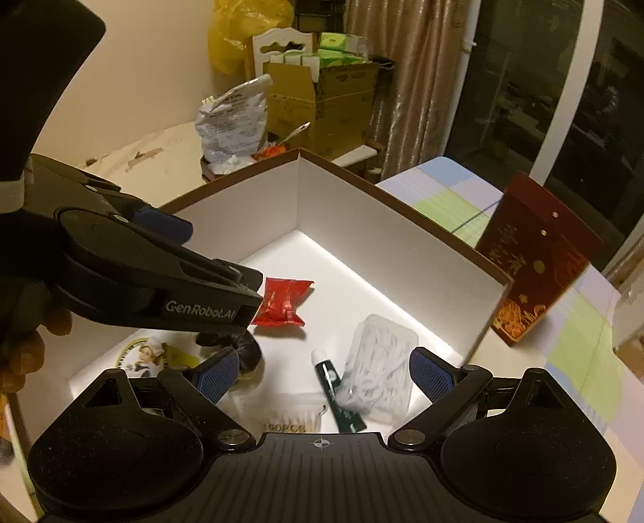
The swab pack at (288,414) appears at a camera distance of 22.0 cm.
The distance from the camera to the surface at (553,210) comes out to 18.5 cm.
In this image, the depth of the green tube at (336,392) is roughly 23.2 cm.
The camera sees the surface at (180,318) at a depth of 8.5 cm.
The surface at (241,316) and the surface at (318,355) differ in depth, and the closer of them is the surface at (241,316).
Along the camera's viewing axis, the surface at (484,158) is 175.3 cm out.
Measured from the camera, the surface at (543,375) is 7.2 cm away.
